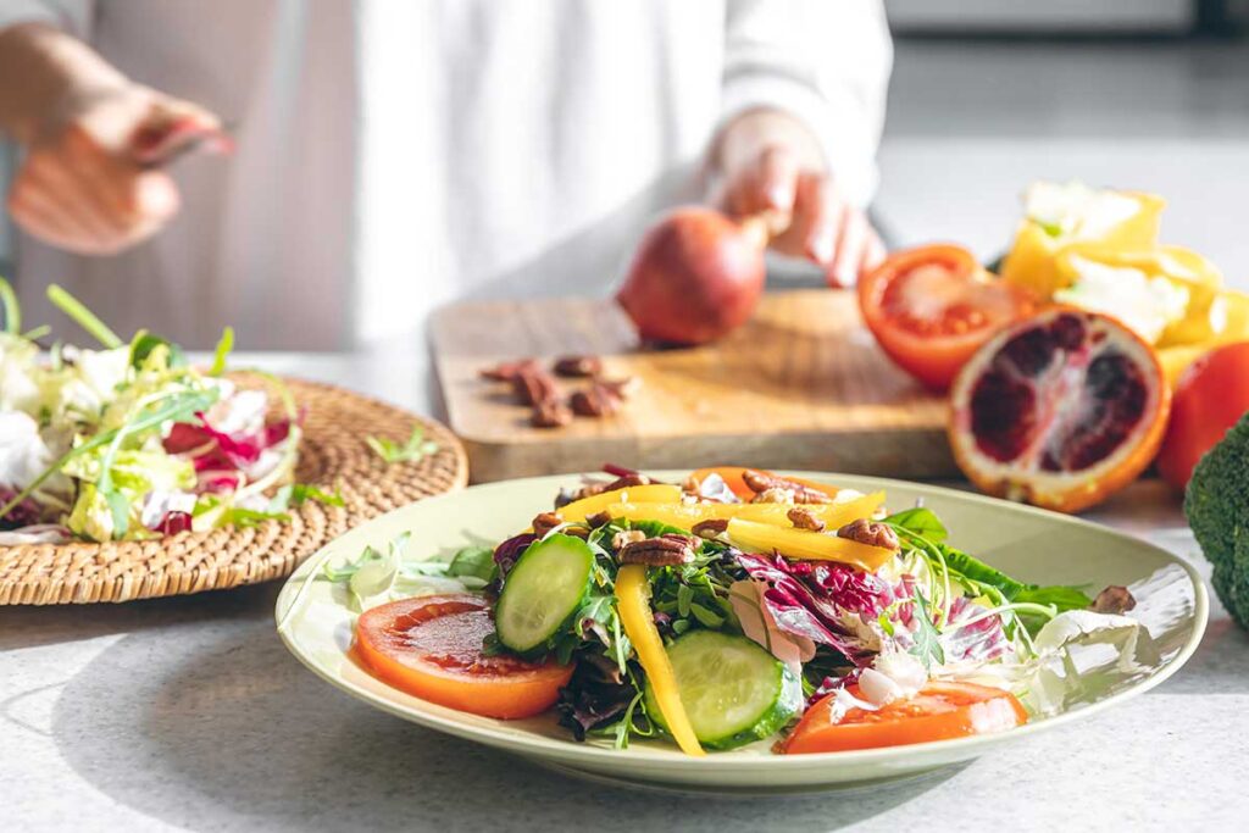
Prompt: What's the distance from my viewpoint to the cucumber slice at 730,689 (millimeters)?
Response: 657 mm

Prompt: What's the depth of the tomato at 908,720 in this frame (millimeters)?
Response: 649 mm

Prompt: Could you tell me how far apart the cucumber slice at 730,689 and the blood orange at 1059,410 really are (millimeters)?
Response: 308 mm

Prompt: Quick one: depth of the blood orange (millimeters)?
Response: 923 mm

